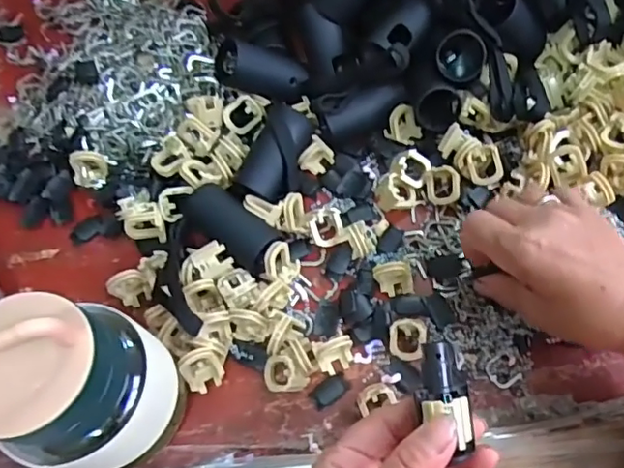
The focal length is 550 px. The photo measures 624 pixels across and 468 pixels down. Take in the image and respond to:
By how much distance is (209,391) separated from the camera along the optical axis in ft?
1.07

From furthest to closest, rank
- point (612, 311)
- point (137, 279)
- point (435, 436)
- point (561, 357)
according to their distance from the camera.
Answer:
point (137, 279) > point (561, 357) > point (612, 311) > point (435, 436)

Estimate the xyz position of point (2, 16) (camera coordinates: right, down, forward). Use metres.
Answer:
(-0.246, -0.173, 0.482)

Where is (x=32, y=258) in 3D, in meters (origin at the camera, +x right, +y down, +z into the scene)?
(-0.183, 0.017, 0.387)

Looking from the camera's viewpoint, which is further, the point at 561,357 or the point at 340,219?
the point at 340,219

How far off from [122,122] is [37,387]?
0.22 metres

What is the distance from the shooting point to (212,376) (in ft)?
1.07

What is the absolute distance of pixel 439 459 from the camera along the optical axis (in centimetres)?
21.9

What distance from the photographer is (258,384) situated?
329mm

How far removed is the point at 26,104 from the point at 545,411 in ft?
1.36

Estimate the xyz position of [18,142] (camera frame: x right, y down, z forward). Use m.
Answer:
(-0.205, -0.064, 0.419)

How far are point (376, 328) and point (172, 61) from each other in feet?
0.81

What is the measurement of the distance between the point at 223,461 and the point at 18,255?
0.644 ft

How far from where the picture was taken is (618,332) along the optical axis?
9.63 inches

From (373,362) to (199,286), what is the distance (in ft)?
0.38

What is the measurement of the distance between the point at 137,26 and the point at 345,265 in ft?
0.83

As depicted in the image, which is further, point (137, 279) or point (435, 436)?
point (137, 279)

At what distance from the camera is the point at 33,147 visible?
0.41 metres

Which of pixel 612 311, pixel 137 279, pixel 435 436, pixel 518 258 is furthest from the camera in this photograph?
pixel 137 279

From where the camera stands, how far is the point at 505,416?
0.990ft

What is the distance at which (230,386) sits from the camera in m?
0.33

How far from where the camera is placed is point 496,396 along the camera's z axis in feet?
1.01

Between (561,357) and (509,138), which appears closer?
(561,357)
